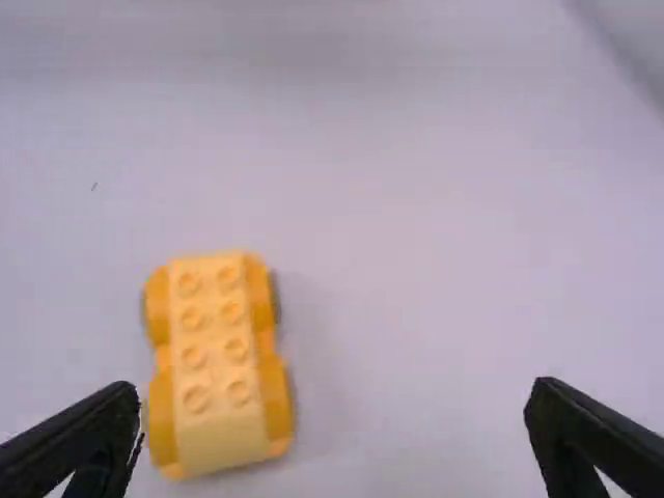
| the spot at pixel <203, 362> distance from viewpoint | 6 in. |
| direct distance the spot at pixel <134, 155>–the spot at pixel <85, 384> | 6 in. |
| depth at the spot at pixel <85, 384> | 7 in. |
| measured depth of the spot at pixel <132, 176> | 10 in. |
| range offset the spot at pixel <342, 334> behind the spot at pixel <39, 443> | 6 in. |
